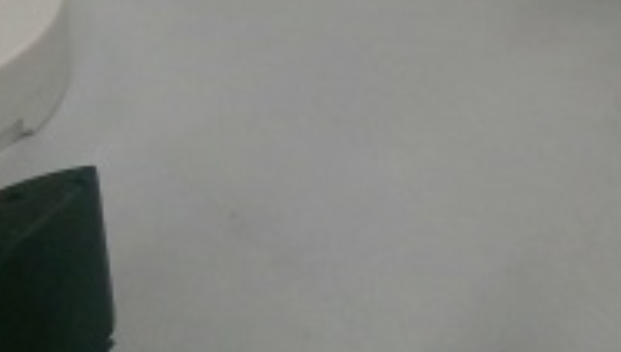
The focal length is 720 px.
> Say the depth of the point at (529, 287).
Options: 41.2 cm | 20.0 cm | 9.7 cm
20.0 cm
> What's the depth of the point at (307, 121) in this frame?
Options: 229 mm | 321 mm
229 mm
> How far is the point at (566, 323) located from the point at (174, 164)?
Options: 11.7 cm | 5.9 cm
11.7 cm
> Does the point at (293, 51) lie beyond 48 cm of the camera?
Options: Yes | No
No
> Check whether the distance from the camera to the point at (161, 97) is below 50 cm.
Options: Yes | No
Yes
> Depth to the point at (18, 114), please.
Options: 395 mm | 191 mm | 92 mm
191 mm
